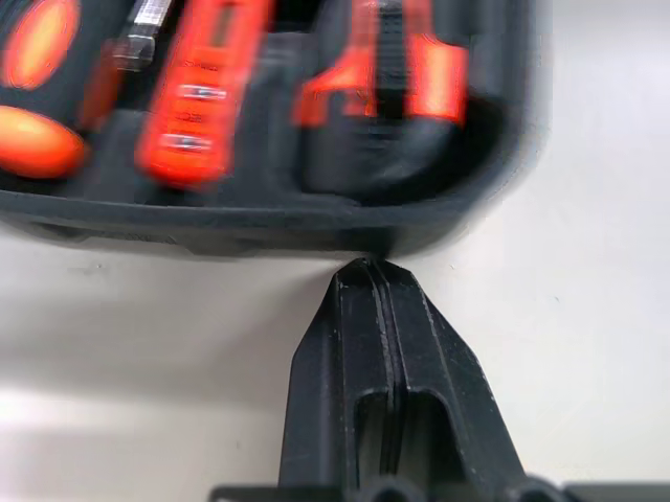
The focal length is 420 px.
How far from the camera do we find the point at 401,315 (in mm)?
70

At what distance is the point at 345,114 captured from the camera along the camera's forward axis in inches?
3.45

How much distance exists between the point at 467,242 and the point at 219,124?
0.205ft

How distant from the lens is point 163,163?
8.8 cm

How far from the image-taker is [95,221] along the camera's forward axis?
7.5cm

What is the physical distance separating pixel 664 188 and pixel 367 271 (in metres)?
0.079

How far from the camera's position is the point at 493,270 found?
0.094 meters

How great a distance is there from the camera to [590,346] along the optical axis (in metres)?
0.088

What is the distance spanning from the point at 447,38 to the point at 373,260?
5.0cm

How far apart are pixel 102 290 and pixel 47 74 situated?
0.172 feet

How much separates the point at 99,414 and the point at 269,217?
0.060 metres

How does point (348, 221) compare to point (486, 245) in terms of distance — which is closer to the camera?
point (348, 221)

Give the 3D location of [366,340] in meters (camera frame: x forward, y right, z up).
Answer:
(0.064, 0.005, -0.014)

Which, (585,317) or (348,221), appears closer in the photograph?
(348,221)

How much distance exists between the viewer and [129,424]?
87 mm

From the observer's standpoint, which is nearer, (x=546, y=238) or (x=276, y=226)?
(x=276, y=226)

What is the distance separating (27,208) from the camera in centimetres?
7.5

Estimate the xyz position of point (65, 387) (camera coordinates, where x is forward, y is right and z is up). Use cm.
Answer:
(9.0, -6.0, -3.0)

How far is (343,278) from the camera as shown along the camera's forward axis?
8.6cm

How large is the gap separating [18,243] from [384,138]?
92 mm

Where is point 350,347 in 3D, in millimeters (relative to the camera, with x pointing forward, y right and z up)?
(62, 2, -14)
